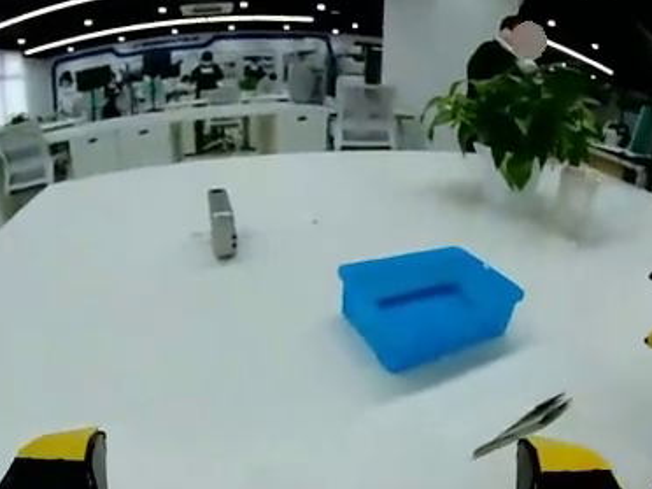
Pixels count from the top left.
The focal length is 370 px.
> Pixel (575, 316) is further than the white table at (172, 382) by how much?
(A) 4.3 centimetres (B) 6.7 centimetres (C) 10.3 centimetres (D) 16.0 centimetres
C
> which is nearer, pixel (326, 177) or pixel (281, 388)
(A) pixel (281, 388) (B) pixel (326, 177)
A
> I want to know how far pixel (402, 20) is from the camera.
(A) 87.4 centimetres (B) 134.6 centimetres (C) 319.1 centimetres (D) 207.2 centimetres
C
> What's the z-distance of pixel (442, 458) from the camera?
(A) 42.6 centimetres (B) 23.2 centimetres
B
> the depth at pixel (37, 86)?
(A) 432.2 centimetres (B) 737.3 centimetres (C) 1257.6 centimetres (D) 253.4 centimetres
A
> Guess how far pixel (198, 35) is from the lens.
(A) 944.3 centimetres (B) 3828.0 centimetres (C) 1901.2 centimetres (D) 469.0 centimetres
D
